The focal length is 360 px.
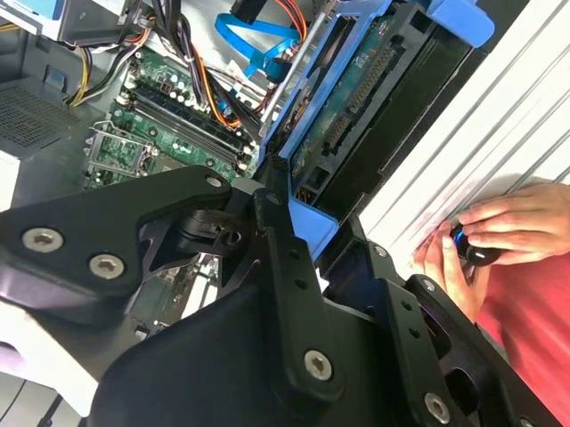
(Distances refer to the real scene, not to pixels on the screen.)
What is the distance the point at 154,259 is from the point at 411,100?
9.3cm

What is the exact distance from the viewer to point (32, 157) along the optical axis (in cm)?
30.0

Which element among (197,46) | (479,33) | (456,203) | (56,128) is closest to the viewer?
(479,33)

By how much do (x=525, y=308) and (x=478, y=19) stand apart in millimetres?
643

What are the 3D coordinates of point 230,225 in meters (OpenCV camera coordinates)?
(-0.016, 0.004, 0.106)

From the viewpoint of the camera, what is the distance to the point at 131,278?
2.59 inches

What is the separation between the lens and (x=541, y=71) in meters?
0.388

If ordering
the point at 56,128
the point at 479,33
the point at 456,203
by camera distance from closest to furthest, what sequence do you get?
the point at 479,33, the point at 56,128, the point at 456,203

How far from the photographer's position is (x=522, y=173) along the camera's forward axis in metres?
0.447

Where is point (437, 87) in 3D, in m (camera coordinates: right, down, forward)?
(0.048, -0.039, 0.110)

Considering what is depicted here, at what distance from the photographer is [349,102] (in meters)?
0.121

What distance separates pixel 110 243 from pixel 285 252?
1.55 inches

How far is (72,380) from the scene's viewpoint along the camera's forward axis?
0.061 meters

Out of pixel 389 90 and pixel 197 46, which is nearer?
pixel 389 90

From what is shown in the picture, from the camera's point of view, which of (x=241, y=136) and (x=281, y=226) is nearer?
(x=281, y=226)

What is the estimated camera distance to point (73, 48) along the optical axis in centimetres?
37.9

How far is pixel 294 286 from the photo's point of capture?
0.257 feet

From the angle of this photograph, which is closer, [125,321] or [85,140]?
[125,321]

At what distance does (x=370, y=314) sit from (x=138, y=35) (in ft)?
1.190

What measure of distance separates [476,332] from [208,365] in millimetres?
80

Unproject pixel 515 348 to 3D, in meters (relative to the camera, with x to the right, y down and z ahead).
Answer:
(0.409, 0.241, 0.616)

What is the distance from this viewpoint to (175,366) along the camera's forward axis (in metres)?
0.059

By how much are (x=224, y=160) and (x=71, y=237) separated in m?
0.365
